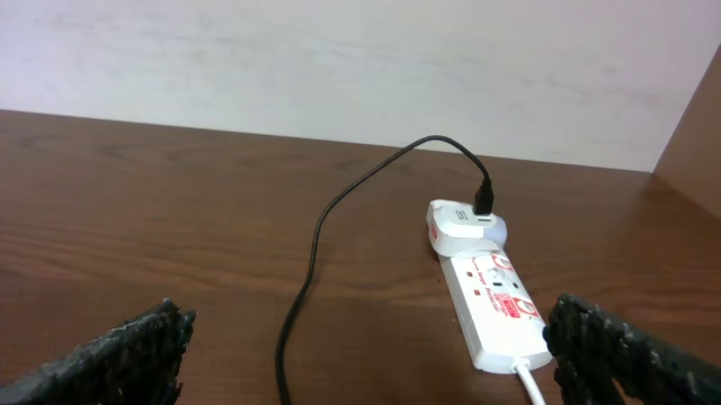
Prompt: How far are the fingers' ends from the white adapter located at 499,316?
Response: Approximately 23.2 cm.

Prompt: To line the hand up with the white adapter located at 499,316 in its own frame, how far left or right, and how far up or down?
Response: Right: 11.2 cm, down: 13.2 cm.

